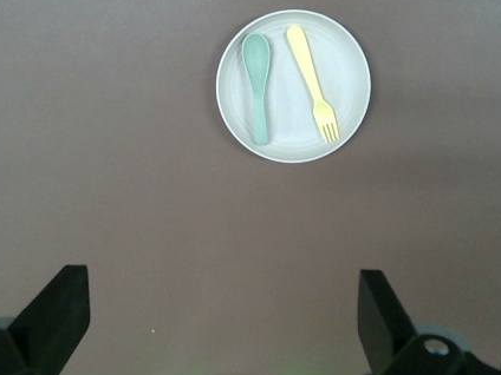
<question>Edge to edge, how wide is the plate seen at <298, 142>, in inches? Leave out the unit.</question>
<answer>8.0</answer>
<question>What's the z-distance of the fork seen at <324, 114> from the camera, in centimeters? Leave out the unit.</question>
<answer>61.0</answer>
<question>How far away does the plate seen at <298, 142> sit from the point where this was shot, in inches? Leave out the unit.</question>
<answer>24.7</answer>
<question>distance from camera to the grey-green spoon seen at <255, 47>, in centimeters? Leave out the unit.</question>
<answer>59.6</answer>
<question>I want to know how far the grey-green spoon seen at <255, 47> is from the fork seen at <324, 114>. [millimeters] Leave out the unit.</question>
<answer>127</answer>
